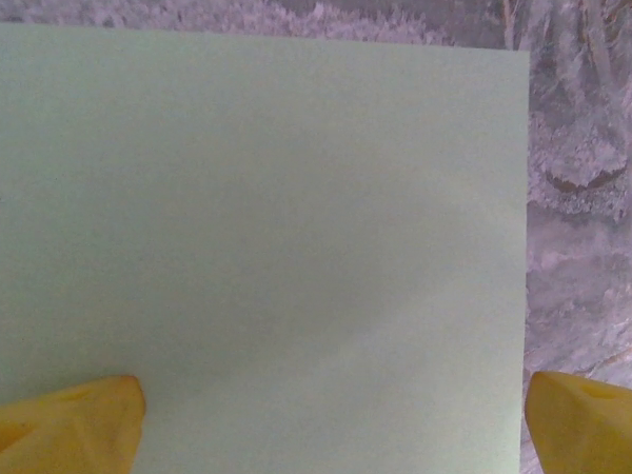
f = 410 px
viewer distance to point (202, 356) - 0.100 m.
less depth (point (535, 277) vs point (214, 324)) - Point (214, 324).
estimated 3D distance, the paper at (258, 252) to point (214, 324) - 0.020 m.
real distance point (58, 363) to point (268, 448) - 0.056 m.
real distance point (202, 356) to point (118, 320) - 0.021 m.
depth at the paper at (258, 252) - 0.102 m.
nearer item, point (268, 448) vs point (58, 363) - Point (58, 363).
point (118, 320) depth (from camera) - 0.092 m.
